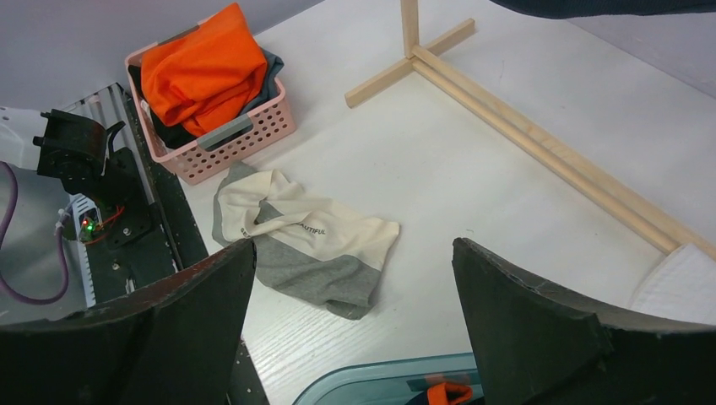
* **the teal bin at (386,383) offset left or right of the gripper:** right 2.9 cm
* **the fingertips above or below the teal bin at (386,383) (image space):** above
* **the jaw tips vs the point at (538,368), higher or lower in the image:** higher
